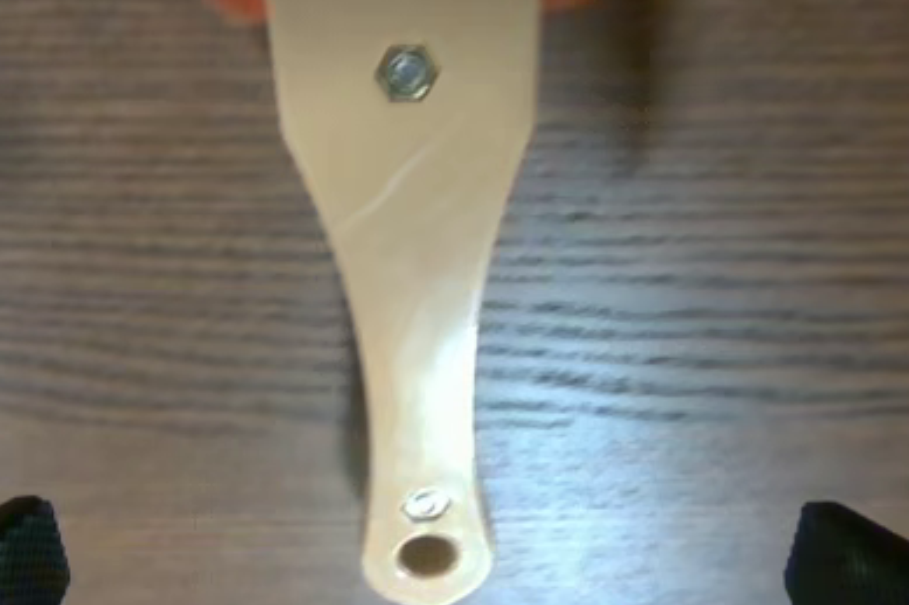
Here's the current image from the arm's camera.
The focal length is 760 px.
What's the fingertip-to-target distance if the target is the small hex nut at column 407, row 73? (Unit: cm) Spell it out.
Six centimetres.

